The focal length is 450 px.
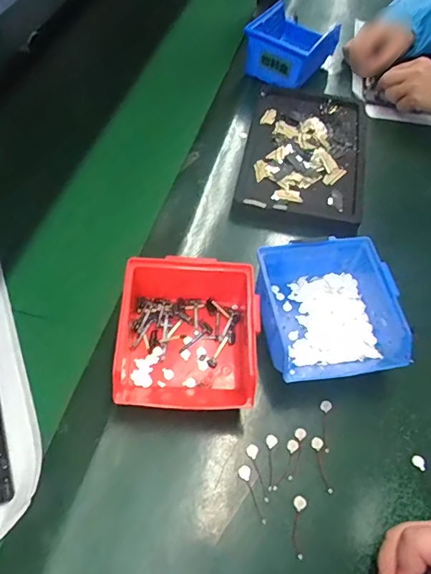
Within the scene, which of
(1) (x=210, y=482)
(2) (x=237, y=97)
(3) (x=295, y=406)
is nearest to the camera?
(1) (x=210, y=482)

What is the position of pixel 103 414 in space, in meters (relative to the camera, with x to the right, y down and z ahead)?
(-0.100, 0.115, 0.406)

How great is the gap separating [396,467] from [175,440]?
0.651 feet

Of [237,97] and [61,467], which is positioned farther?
[237,97]

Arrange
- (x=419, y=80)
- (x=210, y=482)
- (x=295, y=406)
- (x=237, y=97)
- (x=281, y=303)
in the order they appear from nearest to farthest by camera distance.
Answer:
1. (x=210, y=482)
2. (x=295, y=406)
3. (x=281, y=303)
4. (x=419, y=80)
5. (x=237, y=97)

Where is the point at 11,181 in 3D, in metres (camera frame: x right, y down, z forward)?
(-0.365, -0.189, 0.808)

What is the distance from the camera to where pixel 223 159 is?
1.982ft

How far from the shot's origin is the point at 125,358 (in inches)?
17.27

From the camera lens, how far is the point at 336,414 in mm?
424

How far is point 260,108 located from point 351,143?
0.464 feet

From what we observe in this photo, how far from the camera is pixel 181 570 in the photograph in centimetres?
35.5

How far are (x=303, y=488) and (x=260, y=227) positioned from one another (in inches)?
11.62

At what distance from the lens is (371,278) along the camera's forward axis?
0.46m

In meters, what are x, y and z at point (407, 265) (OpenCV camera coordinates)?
(0.224, -0.025, 0.527)

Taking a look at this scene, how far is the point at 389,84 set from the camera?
64.7 centimetres

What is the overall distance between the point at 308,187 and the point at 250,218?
8.9 cm

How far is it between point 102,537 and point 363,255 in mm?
351

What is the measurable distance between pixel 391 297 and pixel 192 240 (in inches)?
8.97

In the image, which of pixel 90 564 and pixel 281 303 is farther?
pixel 281 303

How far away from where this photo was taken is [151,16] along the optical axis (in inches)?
47.61

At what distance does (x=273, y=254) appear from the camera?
46.1cm

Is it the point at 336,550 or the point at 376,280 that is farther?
the point at 376,280

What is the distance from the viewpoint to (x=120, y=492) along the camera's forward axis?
1.237 ft
